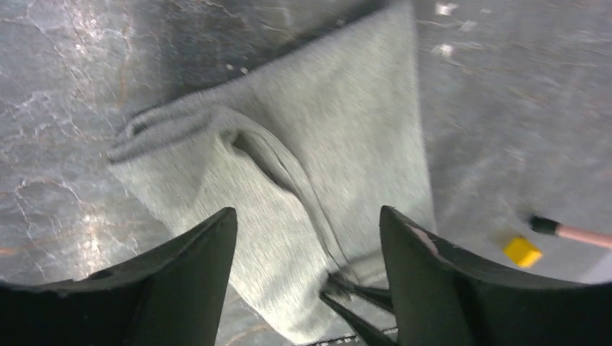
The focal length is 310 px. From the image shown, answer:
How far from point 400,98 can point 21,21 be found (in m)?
0.185

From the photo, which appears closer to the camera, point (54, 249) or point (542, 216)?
point (54, 249)

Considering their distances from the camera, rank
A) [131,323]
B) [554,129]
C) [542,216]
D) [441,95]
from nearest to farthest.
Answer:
[131,323]
[441,95]
[554,129]
[542,216]

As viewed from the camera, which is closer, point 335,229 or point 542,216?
point 335,229

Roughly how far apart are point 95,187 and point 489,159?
0.965ft

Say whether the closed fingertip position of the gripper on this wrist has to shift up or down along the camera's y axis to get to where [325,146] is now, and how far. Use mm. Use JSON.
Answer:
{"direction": "up", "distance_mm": 36}

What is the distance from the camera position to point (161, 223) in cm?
19.4

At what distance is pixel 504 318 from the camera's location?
5.4cm

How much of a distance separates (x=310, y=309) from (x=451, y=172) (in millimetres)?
170

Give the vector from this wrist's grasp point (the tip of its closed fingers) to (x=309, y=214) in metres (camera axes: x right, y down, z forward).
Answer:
(0.001, 0.010, 0.072)

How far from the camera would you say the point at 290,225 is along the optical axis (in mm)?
217

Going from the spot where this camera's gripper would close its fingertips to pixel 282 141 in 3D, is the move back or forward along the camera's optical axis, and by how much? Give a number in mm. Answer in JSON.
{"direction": "forward", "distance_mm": 36}

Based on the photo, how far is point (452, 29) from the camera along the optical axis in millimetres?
185

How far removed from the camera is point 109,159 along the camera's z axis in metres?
0.158

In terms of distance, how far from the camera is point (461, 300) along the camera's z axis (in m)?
0.068

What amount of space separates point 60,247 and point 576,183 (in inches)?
19.21

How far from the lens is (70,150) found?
0.151 m

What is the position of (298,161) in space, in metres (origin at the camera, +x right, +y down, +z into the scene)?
(-0.008, -0.008, 0.195)

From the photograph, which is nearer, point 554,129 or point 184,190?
point 184,190

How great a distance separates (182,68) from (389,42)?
0.357 feet

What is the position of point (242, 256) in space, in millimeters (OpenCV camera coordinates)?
(-47, 57, 214)

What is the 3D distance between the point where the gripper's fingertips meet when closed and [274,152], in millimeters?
51

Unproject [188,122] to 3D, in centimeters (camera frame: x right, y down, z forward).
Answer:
(-6.2, -2.6, 15.7)

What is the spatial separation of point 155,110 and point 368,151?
0.131 metres

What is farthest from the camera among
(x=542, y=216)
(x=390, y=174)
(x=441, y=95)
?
(x=542, y=216)

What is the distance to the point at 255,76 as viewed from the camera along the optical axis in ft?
0.524

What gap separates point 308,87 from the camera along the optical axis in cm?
17.0
